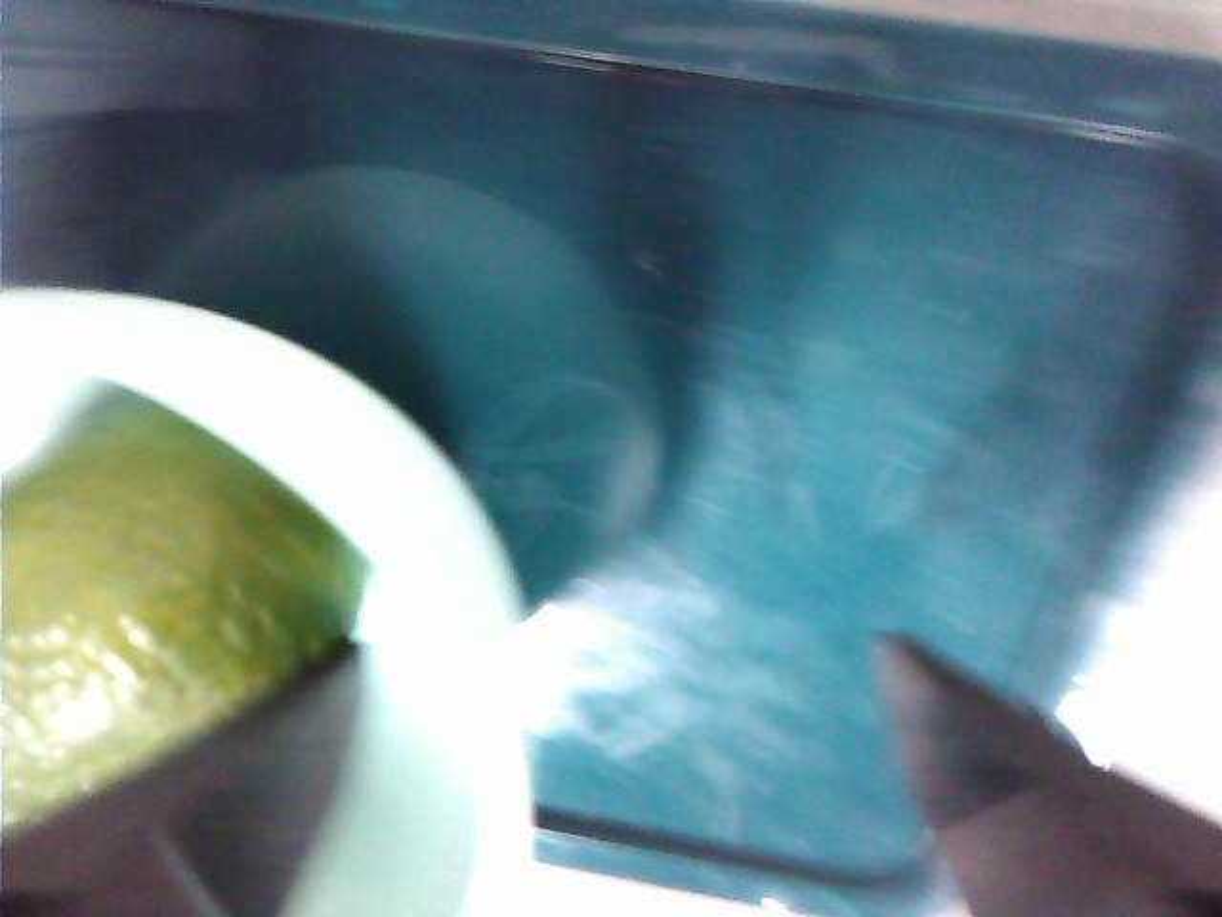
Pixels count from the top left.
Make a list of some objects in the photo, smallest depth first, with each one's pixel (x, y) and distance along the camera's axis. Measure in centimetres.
1. green avocado: [159, 583], 10.2 cm
2. white bowl: [428, 810], 12.6 cm
3. teal plastic tray: [762, 342], 13.0 cm

